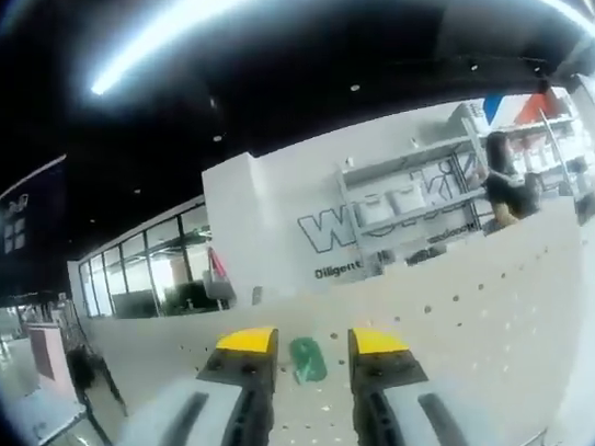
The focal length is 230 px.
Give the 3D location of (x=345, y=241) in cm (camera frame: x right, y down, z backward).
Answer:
(54.7, 21.3, -259.8)

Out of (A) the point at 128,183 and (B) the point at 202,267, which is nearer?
(A) the point at 128,183

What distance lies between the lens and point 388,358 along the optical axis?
75mm

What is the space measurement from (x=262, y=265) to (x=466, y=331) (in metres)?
2.531

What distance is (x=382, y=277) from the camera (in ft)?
0.536

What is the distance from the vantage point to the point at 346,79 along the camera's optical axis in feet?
6.669

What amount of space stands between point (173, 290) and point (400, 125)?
14.173 feet

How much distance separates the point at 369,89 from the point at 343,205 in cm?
140.2

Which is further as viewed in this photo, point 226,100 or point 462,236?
point 462,236

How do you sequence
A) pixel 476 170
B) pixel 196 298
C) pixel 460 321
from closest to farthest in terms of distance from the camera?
pixel 460 321 < pixel 476 170 < pixel 196 298

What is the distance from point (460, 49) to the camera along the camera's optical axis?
1.559 metres

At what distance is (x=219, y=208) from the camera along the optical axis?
9.223ft

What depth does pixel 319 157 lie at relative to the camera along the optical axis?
9.141 ft

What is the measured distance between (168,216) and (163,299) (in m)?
1.540

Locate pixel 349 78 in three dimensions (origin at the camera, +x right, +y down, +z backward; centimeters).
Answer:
(51.5, -149.6, -202.1)

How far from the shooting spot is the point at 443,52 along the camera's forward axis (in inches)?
64.38

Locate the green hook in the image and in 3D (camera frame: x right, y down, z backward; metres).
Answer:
(308, 361), at (0.008, 0.115, -0.169)

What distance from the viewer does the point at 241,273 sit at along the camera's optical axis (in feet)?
8.624
